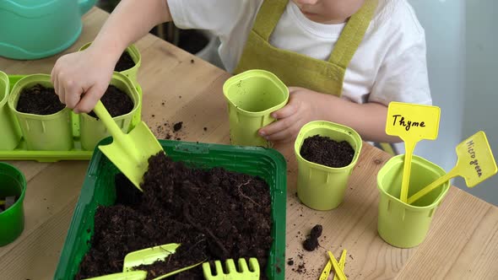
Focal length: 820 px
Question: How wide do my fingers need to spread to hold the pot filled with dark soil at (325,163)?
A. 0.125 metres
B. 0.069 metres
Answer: B. 0.069 metres

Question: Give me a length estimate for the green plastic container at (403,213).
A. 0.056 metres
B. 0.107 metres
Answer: B. 0.107 metres

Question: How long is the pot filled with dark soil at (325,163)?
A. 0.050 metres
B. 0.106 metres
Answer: B. 0.106 metres

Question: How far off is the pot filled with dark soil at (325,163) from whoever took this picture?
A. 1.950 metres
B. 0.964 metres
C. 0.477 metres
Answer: B. 0.964 metres

